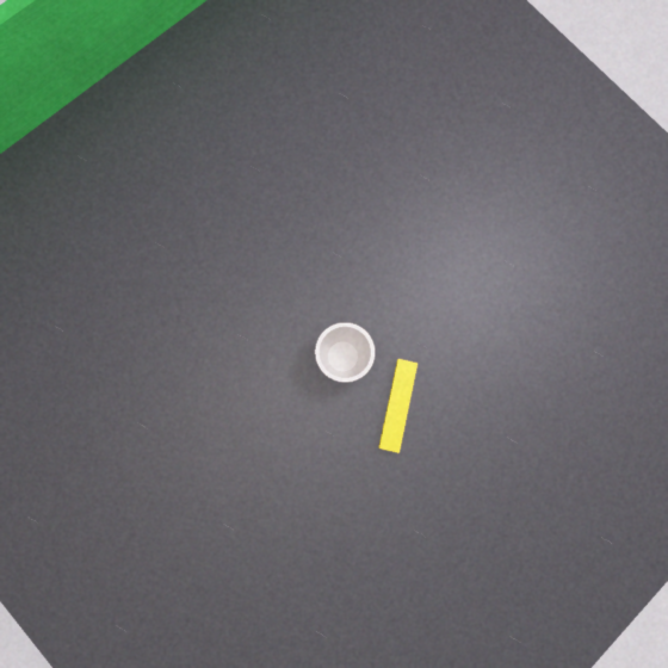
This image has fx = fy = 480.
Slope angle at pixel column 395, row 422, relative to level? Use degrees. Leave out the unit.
0
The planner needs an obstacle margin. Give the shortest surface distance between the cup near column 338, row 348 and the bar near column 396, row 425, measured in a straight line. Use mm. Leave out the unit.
40
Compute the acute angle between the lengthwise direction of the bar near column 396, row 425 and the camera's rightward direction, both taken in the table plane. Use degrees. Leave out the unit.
77
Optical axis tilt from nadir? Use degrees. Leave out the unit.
9
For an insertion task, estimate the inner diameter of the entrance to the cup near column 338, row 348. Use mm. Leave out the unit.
62
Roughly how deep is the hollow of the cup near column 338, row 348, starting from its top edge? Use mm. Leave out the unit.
50
